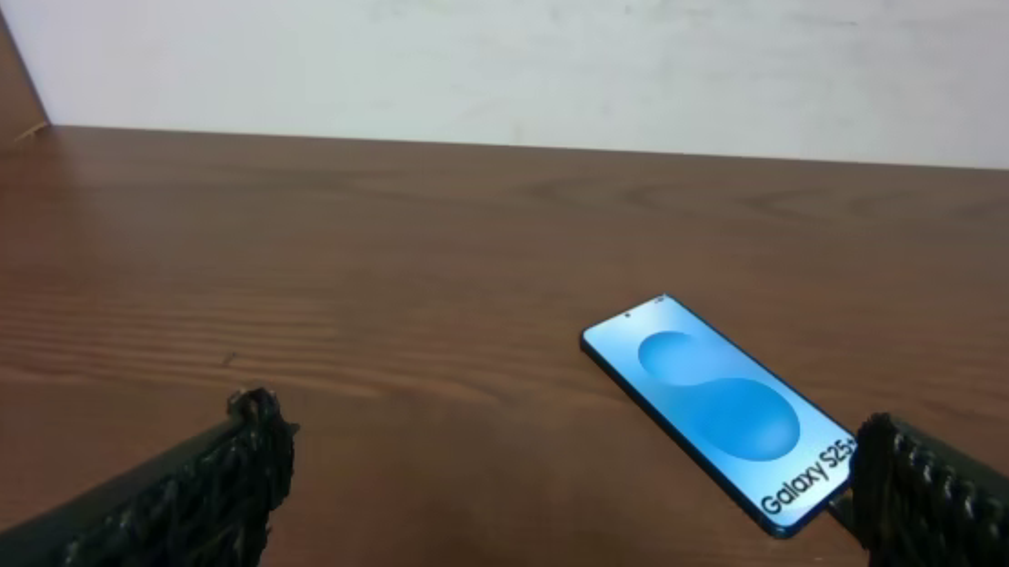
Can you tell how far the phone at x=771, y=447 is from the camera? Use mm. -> 290 mm.
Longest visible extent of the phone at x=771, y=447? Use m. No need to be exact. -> 0.15 m.
